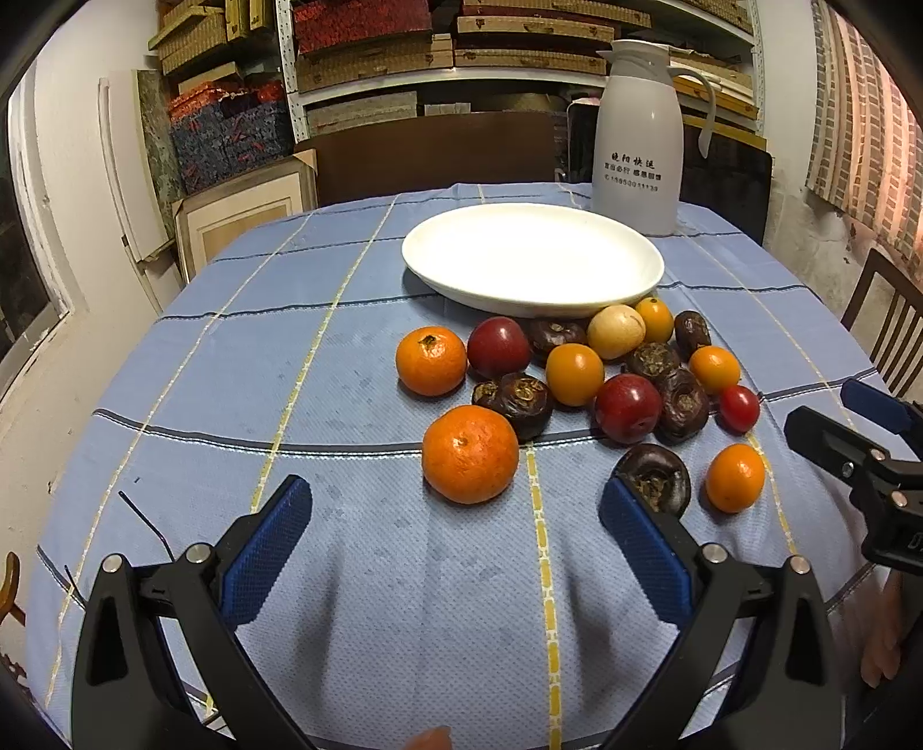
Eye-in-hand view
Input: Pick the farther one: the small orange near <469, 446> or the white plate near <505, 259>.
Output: Looks like the white plate.
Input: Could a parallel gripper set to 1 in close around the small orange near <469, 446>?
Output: nope
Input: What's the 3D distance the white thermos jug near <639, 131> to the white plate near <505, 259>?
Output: About 27.8 cm.
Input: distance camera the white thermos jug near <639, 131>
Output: About 33.6 cm from the camera.
